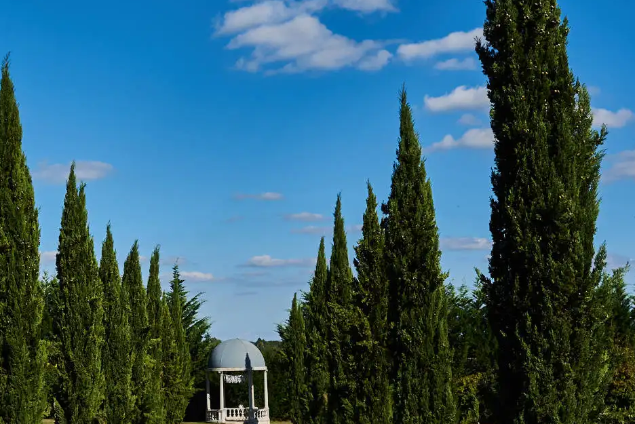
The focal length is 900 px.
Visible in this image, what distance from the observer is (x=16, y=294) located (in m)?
16.6

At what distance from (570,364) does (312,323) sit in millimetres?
25320

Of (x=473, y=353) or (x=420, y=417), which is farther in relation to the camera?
(x=473, y=353)

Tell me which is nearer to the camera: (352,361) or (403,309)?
(403,309)

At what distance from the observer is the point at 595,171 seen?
37.9 feet

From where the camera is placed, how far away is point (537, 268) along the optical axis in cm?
1113

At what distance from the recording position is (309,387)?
37093 mm

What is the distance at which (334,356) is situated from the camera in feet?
81.9

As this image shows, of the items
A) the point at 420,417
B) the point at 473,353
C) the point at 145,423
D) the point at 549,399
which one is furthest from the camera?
the point at 473,353

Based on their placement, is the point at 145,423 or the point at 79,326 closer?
the point at 79,326

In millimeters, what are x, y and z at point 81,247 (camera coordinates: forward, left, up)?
(22879, 6130, -936)

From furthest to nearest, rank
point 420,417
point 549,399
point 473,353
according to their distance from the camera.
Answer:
point 473,353 → point 420,417 → point 549,399

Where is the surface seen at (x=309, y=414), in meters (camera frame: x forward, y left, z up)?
(35.57, 0.33, -8.02)

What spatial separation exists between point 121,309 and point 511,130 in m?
18.9

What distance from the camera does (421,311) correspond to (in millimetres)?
17516

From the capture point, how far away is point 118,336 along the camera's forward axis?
27.4 metres

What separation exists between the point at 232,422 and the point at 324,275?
1901 centimetres

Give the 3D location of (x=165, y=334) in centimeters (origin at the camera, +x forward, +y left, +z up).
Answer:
(4351, 743, -603)

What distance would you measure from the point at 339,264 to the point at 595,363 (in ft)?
56.4

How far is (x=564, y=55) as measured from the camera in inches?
462

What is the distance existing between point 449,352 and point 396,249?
224 cm

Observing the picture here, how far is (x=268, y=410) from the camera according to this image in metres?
53.3

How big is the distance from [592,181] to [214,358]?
40.9 metres
